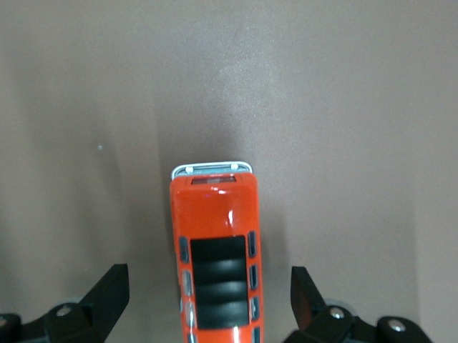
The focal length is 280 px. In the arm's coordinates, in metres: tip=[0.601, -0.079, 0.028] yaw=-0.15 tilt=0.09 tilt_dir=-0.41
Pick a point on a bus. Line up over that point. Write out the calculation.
Bus: at (217, 265)
Spot straight below the gripper: (212, 273)
Gap right in the picture ~ 0.002 m
Gap up in the picture ~ 0.014 m
Picture right, in the arm's axes = (cos(yaw), sin(yaw)) = (cos(-0.15), sin(-0.15)) = (0.989, -0.149)
Picture up, in the arm's axes = (-sin(yaw), cos(yaw)) = (0.149, 0.989)
Move = gap right * picture right + gap up * picture up = 0.002 * (0.989, -0.149) + 0.014 * (0.149, 0.989) = (0.004, 0.014) m
New position = tip + move = (0.601, -0.079) + (0.004, 0.014) = (0.605, -0.065) m
Length of the move = sqrt(0.004**2 + 0.014**2) = 0.015 m
Lined up before moving (within 0.02 m)? 0.015 < 0.02, so yes
